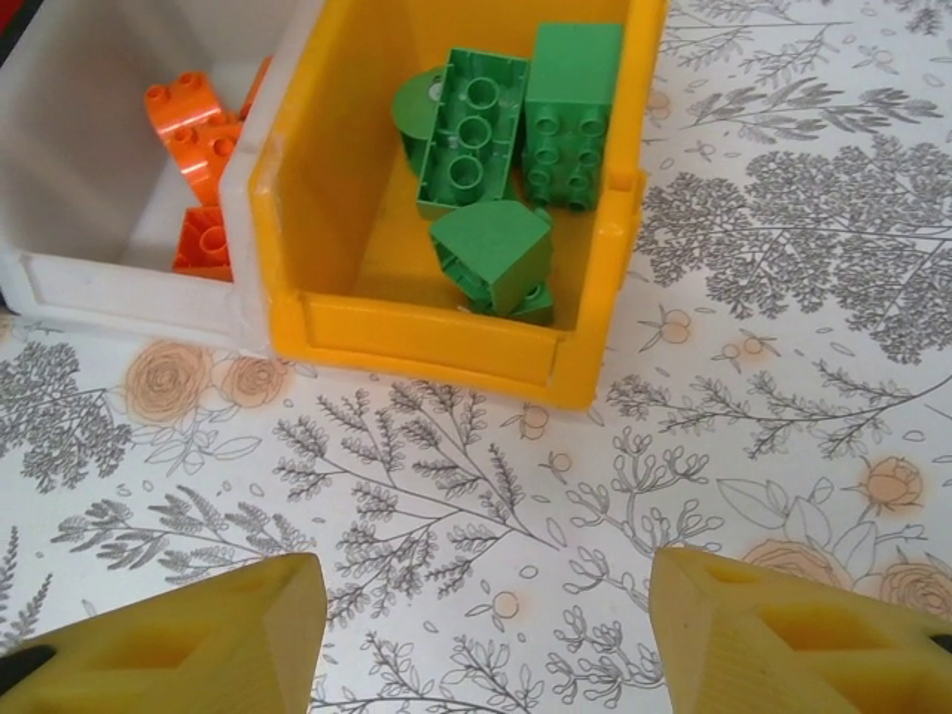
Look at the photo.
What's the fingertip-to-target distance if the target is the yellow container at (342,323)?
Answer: 0.13 m
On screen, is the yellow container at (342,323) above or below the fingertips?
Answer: above
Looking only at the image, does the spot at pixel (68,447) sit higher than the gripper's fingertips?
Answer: yes
